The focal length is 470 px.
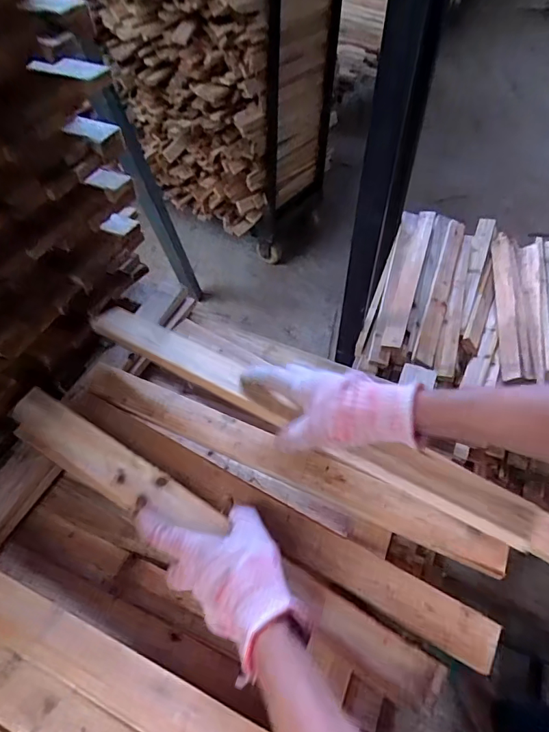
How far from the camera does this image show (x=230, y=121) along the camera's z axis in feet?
4.679

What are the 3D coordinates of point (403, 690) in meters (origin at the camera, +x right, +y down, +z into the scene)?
(0.105, 0.264, 0.381)

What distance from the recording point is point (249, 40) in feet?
4.160

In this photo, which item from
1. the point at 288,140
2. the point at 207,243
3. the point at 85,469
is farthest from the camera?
the point at 207,243

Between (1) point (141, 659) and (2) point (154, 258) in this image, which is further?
(2) point (154, 258)

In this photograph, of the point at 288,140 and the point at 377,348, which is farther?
the point at 288,140

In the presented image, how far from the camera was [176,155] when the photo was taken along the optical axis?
1.603 m

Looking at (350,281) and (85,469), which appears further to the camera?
(350,281)

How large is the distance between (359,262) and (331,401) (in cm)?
62.6

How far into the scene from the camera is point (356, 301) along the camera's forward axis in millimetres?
1033

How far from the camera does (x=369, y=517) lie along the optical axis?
48.4 centimetres

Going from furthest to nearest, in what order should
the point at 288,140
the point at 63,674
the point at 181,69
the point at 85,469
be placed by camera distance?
1. the point at 288,140
2. the point at 181,69
3. the point at 85,469
4. the point at 63,674

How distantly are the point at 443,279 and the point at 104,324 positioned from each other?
2.696ft

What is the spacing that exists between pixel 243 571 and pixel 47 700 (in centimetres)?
18.2

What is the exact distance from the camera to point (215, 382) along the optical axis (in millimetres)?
491

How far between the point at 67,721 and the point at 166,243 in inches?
47.56

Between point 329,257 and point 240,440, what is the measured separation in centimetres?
141.8

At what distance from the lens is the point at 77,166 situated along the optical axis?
0.525 meters

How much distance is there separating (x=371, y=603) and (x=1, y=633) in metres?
0.325

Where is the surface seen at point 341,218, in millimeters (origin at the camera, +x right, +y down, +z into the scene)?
(260, -576, 1827)

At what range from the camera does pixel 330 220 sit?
181.7 cm

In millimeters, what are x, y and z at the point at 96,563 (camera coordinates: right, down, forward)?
(-187, 207, 496)

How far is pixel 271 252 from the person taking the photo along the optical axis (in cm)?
180.9
